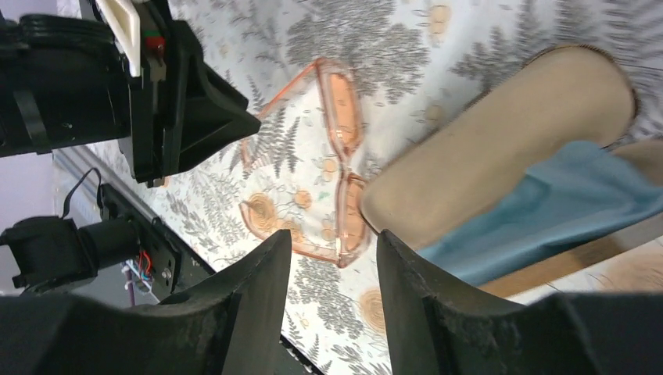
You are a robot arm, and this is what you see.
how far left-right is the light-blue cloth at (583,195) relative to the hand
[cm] Right 13.2 cm
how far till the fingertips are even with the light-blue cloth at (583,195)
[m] 0.030 m
